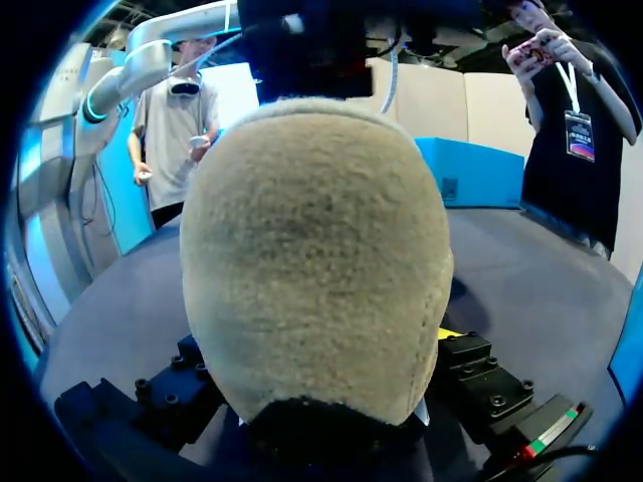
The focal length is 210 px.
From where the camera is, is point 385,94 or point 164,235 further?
point 385,94

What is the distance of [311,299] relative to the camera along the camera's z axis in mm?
44

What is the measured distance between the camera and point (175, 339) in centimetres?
12.0

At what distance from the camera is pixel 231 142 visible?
4.3cm

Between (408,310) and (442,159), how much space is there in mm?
394

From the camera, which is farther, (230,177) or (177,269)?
(177,269)

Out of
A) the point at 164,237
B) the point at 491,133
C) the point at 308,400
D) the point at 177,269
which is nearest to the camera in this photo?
the point at 308,400

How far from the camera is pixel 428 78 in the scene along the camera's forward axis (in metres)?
1.525

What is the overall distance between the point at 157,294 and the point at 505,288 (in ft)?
1.190

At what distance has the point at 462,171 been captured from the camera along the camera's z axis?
354mm

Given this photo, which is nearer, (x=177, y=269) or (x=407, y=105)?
(x=177, y=269)

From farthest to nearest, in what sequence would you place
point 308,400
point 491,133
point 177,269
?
point 491,133, point 177,269, point 308,400

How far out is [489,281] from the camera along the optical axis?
0.166 meters

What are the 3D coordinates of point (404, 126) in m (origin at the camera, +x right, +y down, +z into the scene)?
(0.695, -1.222, 1.807)

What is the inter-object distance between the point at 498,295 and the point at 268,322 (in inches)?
7.67

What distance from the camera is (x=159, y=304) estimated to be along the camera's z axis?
0.506ft

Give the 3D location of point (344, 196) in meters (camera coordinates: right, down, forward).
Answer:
(0.002, -0.011, 0.044)

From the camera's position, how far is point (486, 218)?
1.081ft

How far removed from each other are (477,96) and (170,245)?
2.615m

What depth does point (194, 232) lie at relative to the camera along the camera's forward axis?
4.6 centimetres

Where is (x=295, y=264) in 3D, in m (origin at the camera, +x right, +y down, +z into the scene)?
(-0.008, 0.004, 0.044)

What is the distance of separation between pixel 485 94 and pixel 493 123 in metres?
0.327
